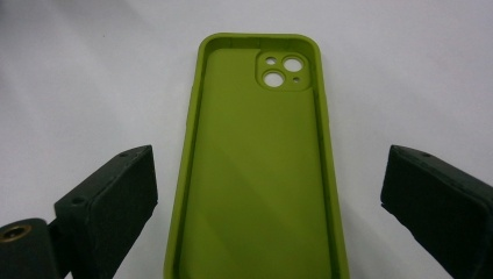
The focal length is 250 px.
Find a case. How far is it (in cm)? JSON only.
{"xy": [256, 174], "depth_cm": 13.1}
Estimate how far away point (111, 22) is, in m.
0.19
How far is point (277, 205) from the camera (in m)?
0.12
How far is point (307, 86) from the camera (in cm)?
15.7
